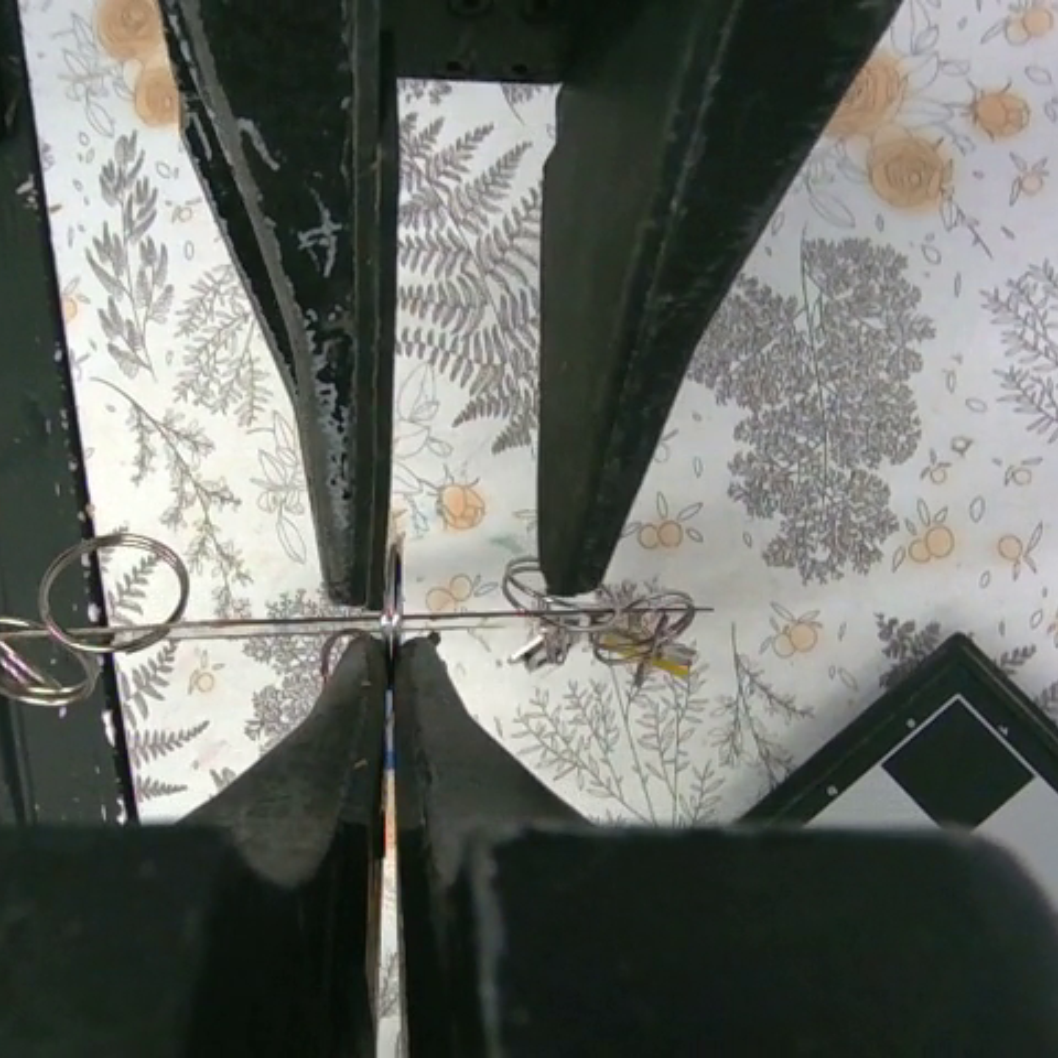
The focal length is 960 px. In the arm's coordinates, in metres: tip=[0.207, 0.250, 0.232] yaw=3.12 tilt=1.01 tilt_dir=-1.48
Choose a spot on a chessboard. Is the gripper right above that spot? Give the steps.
Chessboard: at (948, 759)
Going straight down, the gripper lands at: (499, 658)
Gap right in the image ≈ 0.154 m
Gap up in the image ≈ -0.035 m
Image right, in the arm's axes = (cos(yaw), sin(yaw)) = (cos(3.12), sin(3.12)) = (-1.000, 0.022)
Image up, in the arm's axes = (-sin(yaw), cos(yaw)) = (-0.022, -1.000)
Move = gap right · image right + gap up · image up = 0.154 · (-1.000, 0.022) + (-0.035) · (-0.022, -1.000) = (-0.153, 0.038) m
New position = tip + move = (0.207, 0.250) + (-0.153, 0.038) = (0.054, 0.288) m
Length of the move = √((-0.153)² + 0.038²) = 0.158 m
Lined up (within 0.02 m)? 0.158 ≥ 0.02, so no
